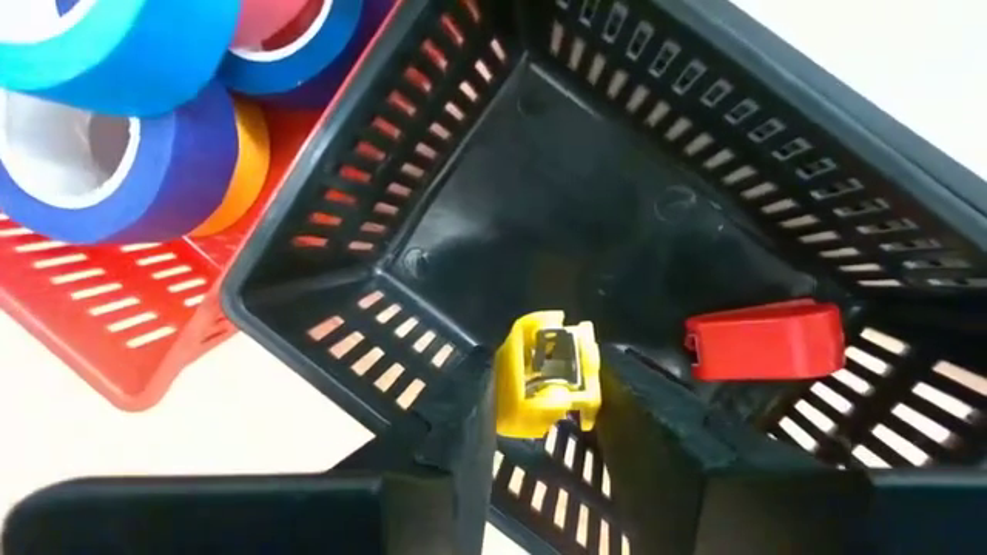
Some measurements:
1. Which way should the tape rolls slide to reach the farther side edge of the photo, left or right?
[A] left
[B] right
B
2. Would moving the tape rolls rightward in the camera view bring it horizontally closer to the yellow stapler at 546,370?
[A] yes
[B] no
A
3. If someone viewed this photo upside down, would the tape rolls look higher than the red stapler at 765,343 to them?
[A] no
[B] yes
A
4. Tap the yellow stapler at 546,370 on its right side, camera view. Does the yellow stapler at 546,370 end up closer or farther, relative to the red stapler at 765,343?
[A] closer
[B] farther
B
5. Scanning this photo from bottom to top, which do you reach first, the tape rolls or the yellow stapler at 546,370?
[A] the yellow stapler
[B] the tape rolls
A
